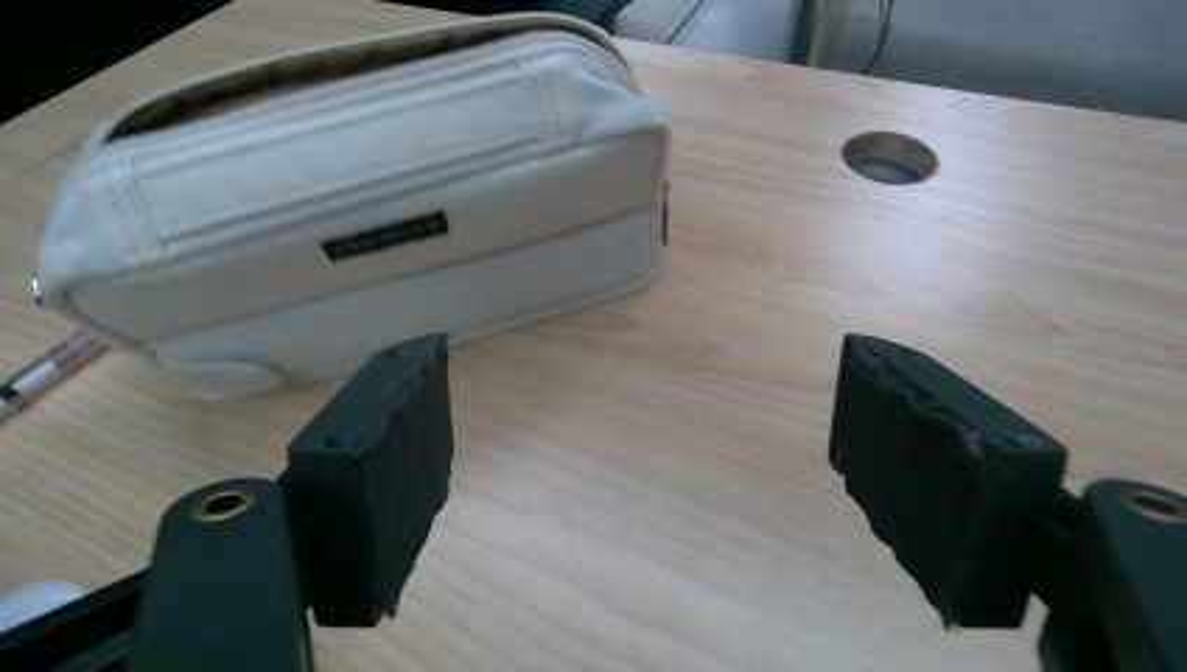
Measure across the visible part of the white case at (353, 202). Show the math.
True size: about 20.4 cm
Edges: (39, 283), (663, 124)
Size in the image = sqrt((663 - 39)^2 + (283 - 124)^2) = 644 px
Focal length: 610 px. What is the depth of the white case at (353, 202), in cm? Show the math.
Depth = focal length * true size / size in the image = 610 * 20.4 / 644 = 19.3 cm
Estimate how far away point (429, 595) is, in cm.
19.9
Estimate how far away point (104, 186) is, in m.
0.18
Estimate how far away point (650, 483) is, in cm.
21.9
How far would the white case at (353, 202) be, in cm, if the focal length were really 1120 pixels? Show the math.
Depth = focal length * true size / size in the image = 1120 * 20.4 / 644 = 35.5 cm
